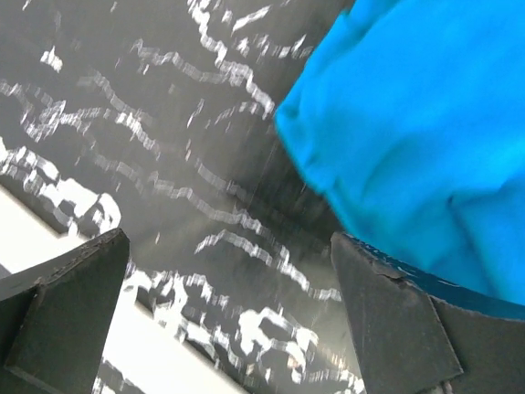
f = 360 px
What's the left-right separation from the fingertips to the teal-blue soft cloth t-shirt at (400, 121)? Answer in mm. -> right: 52 millimeters
